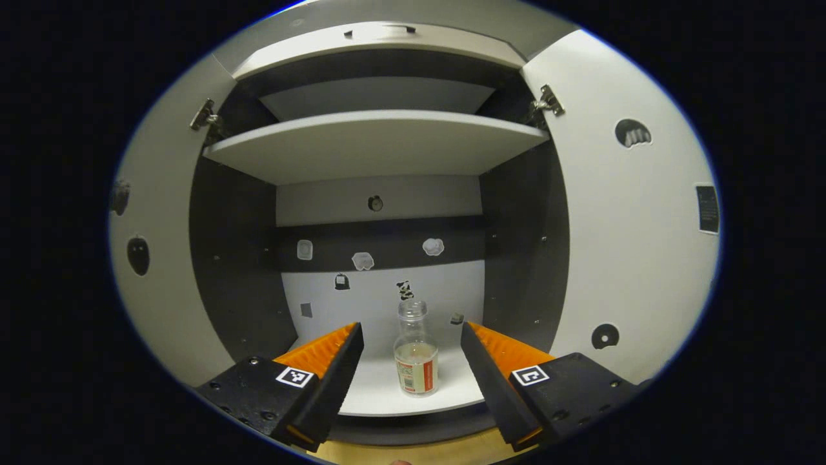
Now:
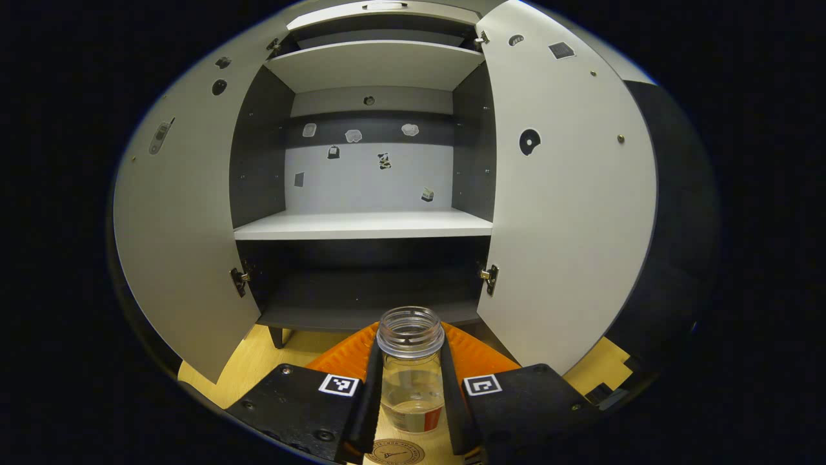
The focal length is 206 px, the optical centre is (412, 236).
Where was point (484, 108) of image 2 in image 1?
[542, 239]
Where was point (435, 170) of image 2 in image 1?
[466, 296]
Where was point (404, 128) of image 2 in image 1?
[425, 245]
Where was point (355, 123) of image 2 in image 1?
[362, 240]
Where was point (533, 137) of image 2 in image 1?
[611, 334]
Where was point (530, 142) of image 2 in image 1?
[606, 338]
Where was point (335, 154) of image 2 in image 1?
[344, 284]
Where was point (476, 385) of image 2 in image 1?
on the gripper
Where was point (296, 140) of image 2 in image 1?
[291, 262]
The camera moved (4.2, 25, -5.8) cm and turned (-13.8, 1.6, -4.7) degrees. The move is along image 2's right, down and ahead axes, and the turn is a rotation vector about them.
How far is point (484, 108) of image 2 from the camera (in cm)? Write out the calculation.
Match in image 1: (542, 239)
Lens distortion: too large to triangulate
Depth by eye ≈ 32.1 cm
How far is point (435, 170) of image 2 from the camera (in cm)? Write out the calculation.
Match in image 1: (466, 296)
Lens distortion: too large to triangulate
Depth by eye ≈ 53.9 cm
